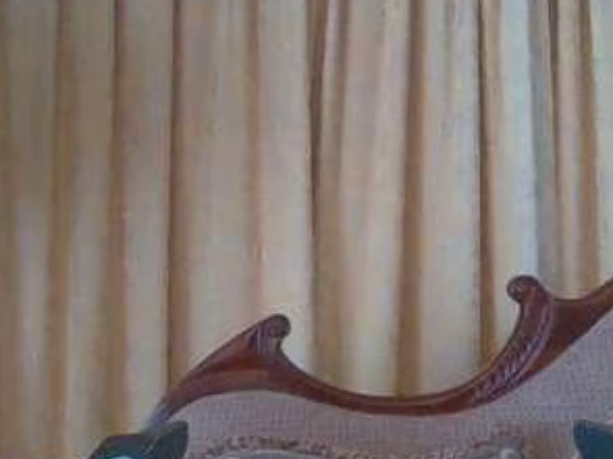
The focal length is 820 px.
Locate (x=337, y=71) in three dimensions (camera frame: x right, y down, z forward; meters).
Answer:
(0.091, -0.450, 2.347)

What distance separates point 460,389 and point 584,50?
1.145m

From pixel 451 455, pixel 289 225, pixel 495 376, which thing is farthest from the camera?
pixel 289 225

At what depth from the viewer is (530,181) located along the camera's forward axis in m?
2.280

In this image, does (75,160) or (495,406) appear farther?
(75,160)

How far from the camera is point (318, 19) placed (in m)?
2.345

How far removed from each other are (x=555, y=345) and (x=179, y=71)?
127.6 cm

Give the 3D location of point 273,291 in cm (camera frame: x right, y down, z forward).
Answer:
(-9.2, 17.7, 232.4)

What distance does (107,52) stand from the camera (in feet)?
7.657

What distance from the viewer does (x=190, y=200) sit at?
2336 millimetres

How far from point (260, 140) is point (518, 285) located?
0.888 meters

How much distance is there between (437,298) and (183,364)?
740mm

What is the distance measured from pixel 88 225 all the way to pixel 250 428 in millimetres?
913

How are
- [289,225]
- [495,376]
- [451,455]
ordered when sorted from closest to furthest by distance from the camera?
[451,455]
[495,376]
[289,225]

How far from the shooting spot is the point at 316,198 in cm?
232.5

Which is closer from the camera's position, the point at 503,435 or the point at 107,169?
the point at 503,435

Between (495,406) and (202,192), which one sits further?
(202,192)

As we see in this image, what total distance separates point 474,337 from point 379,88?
76.0cm

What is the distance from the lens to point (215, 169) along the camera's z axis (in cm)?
234.0

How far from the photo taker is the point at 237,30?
92.46 inches

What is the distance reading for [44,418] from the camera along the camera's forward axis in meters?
2.329

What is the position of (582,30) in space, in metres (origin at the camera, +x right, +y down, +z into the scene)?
(0.807, -0.582, 2.362)

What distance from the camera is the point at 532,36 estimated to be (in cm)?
232.6
